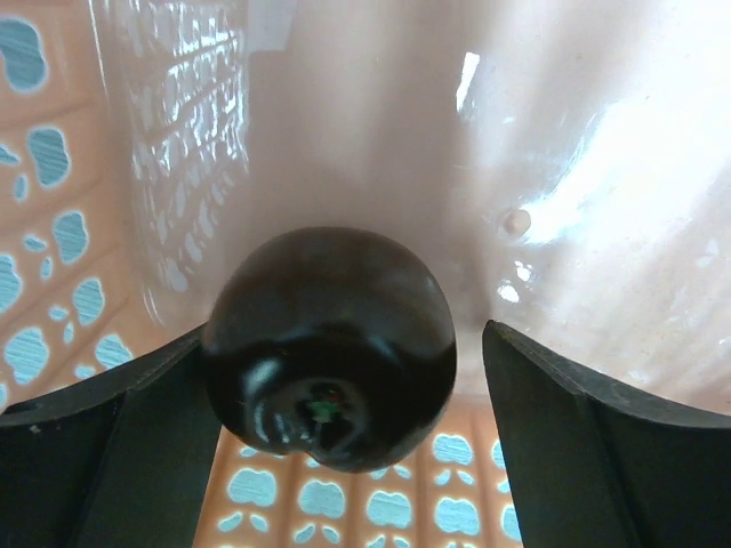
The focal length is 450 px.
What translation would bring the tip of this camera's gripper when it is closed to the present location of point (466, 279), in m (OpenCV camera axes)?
(0.035, -0.016, -0.004)

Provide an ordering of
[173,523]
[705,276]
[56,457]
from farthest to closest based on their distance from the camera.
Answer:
[705,276] > [173,523] > [56,457]

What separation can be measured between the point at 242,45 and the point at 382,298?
0.071 m

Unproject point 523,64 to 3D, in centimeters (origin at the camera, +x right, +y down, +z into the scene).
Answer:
(3.9, -5.2, 10.9)

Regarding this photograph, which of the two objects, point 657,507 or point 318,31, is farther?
point 318,31

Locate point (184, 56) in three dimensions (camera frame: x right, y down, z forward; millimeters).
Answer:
(-45, -54, 109)

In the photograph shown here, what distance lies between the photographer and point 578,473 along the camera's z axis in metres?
0.083

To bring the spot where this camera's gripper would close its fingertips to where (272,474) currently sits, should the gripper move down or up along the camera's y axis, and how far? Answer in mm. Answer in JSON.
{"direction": "down", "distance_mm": 48}

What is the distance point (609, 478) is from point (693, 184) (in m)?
0.094

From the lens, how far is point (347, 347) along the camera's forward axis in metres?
0.099

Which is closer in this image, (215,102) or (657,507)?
(657,507)

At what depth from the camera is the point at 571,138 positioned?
0.389 ft

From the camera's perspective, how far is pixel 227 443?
0.488 ft

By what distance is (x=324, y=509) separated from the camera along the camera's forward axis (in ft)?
0.466

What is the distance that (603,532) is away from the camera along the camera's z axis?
78mm

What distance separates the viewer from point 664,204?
0.128 m

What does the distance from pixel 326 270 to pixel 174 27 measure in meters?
0.068

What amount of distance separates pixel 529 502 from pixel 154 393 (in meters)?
0.090

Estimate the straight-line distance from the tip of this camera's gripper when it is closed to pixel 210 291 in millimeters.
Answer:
52

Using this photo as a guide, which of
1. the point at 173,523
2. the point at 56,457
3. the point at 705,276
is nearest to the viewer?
the point at 56,457

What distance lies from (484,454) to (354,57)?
0.145m

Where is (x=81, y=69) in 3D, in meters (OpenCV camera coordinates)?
(-0.065, -0.047, 0.101)

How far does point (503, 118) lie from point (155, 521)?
0.124 m

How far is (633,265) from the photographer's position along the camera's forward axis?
14.0cm

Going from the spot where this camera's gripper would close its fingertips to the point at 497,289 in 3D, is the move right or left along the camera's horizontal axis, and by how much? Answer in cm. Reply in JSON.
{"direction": "right", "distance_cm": 4.6}

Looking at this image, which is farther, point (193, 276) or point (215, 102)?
point (193, 276)

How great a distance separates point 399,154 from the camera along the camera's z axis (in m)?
0.123
